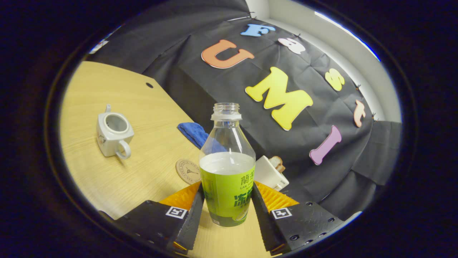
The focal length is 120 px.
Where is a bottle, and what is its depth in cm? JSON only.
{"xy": [228, 156], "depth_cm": 9.8}
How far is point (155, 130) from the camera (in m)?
0.329
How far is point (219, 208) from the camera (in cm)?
9.8
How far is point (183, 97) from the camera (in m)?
0.697
